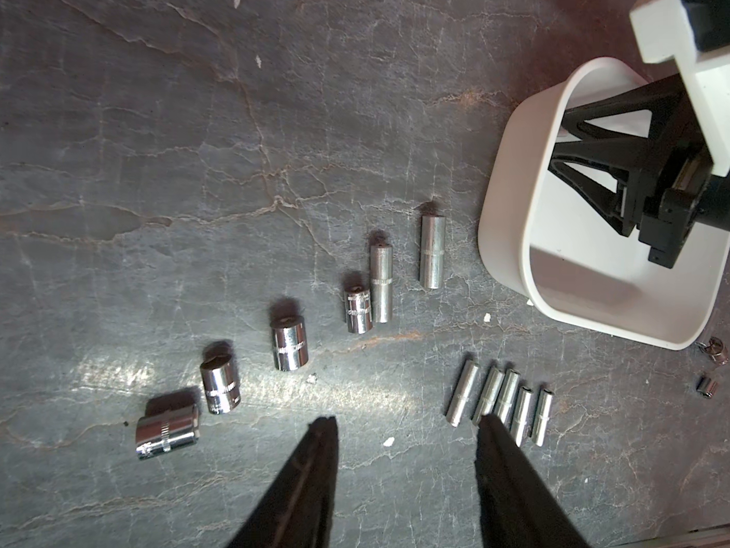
Estimate how far the short socket at column 290, row 326 sits to the left or right of the gripper tips. Answer in centimetres. Roughly is fine.
left by 7
Under 28 centimeters from my fingertips to the long socket at column 469, row 372?
yes
How far must the end effector move forward until its tips are level with the short socket at column 290, row 326? Answer in centimetres. Roughly is fine. Number only.
10
